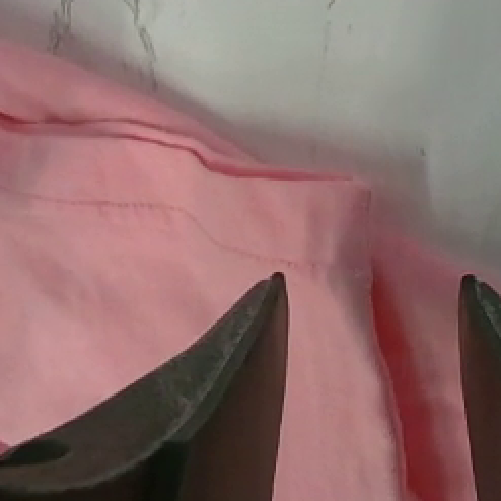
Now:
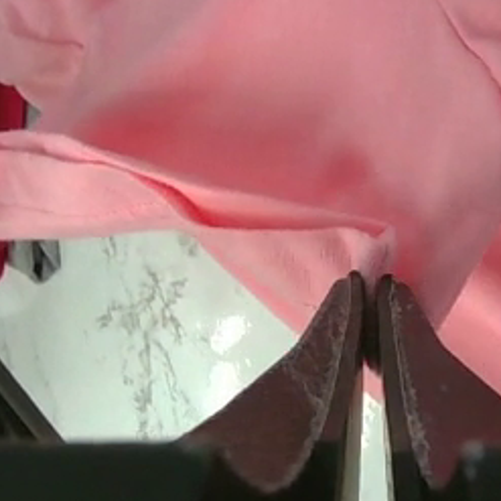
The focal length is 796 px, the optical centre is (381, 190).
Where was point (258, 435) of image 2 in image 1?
on the gripper
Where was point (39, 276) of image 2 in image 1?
out of view
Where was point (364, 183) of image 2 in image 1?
out of view
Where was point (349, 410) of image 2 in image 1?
on the gripper
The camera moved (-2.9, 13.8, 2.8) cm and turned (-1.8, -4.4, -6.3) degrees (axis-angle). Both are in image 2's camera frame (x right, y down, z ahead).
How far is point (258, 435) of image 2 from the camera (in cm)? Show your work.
Match in image 1: it moves with the camera, so can't triangulate
Depth by eye ≈ 8.0 cm
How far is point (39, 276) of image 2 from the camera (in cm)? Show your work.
Match in image 1: out of view, so can't triangulate
Depth by eye ≈ 36.5 cm
